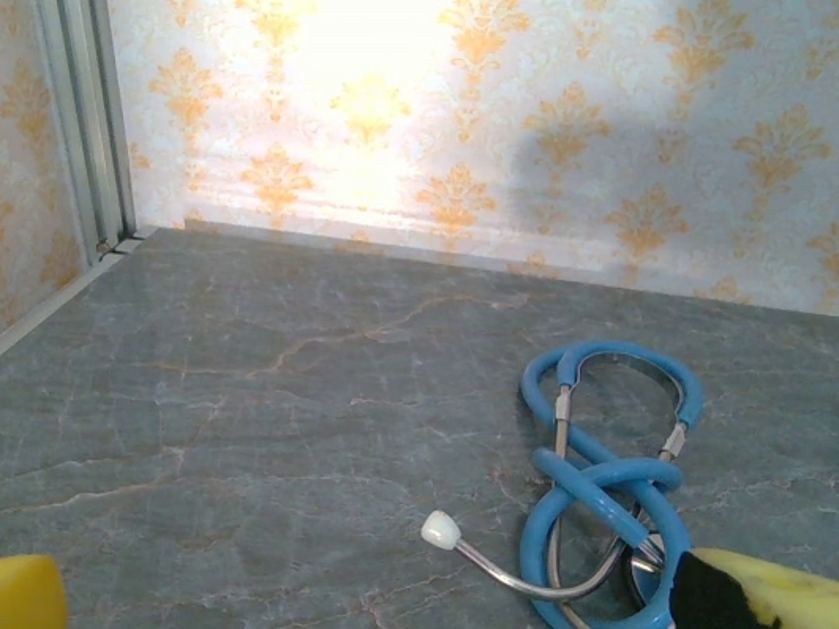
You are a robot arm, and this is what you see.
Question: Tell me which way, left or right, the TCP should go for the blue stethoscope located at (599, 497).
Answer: right

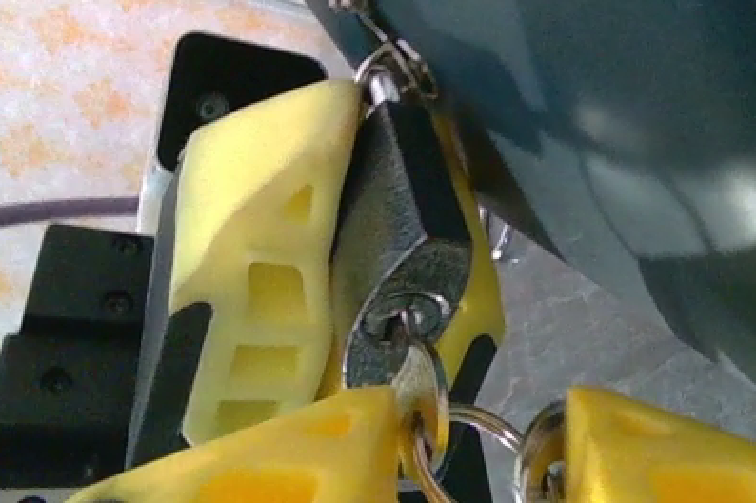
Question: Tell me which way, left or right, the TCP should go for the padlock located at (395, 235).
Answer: left

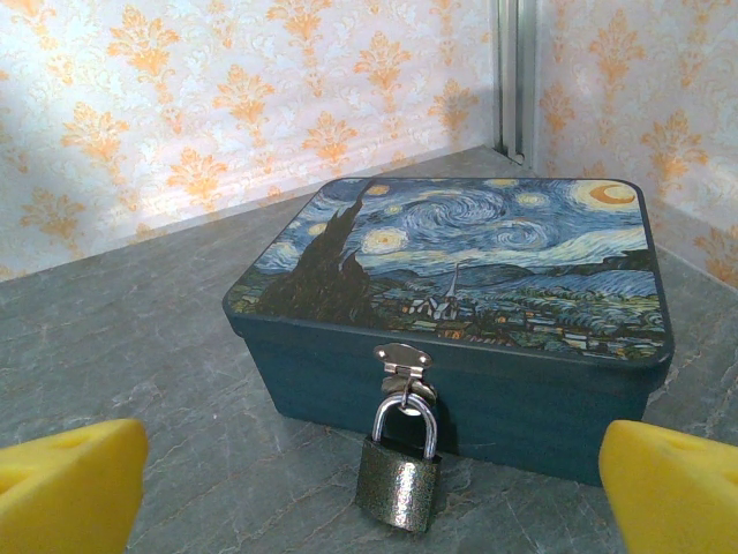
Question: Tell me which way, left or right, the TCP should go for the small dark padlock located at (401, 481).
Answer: right

